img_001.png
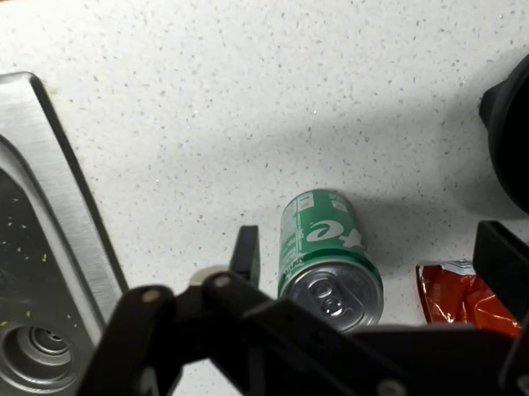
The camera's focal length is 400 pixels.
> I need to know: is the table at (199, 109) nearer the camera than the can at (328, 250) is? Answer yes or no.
No.
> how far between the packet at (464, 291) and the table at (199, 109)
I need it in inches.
9.2 inches.
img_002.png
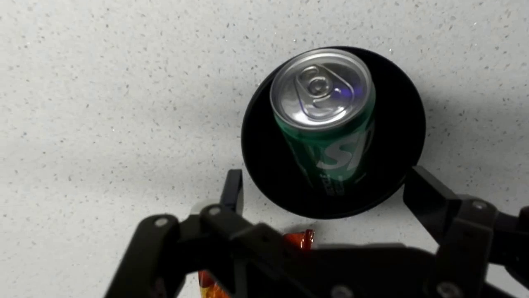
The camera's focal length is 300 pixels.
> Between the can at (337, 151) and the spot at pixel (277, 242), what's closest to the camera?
The spot at pixel (277, 242).
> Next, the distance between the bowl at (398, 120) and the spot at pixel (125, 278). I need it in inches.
7.3 inches.
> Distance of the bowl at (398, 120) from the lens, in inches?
8.1 inches.
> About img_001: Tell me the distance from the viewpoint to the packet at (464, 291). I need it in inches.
11.5 inches.
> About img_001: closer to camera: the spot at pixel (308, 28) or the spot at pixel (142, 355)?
The spot at pixel (142, 355).
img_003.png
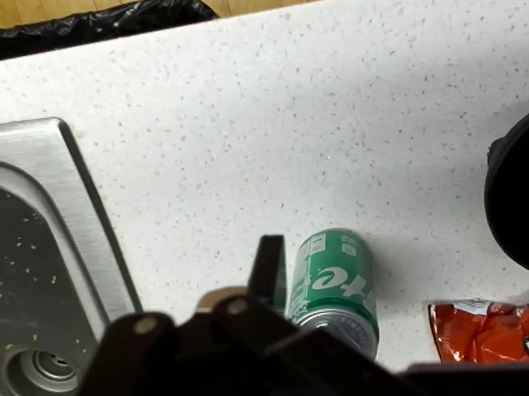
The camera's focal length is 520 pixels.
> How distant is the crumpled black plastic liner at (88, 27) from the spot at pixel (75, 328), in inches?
15.5 inches.
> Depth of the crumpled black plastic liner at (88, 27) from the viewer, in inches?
28.8 inches.
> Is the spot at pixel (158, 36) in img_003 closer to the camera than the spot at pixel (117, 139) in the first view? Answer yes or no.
No.
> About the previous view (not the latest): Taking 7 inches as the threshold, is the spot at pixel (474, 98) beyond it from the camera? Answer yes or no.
Yes.
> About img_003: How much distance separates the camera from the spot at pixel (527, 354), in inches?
14.1 inches.
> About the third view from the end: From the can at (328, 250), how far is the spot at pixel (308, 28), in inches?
5.7 inches.
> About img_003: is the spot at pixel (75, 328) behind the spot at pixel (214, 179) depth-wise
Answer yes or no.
Yes.
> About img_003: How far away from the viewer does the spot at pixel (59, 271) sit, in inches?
23.1 inches.
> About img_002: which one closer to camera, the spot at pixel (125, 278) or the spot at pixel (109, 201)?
The spot at pixel (125, 278).
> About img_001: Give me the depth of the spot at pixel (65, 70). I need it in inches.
10.8 inches.
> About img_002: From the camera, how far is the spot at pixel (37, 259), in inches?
12.4 inches.
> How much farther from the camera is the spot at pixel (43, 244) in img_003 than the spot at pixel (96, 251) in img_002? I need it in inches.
10.5 inches.
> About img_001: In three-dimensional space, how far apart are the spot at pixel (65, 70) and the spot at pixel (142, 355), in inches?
9.7 inches.
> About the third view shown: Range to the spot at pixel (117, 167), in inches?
15.4 inches.
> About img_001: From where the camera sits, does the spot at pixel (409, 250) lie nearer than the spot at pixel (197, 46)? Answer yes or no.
No.
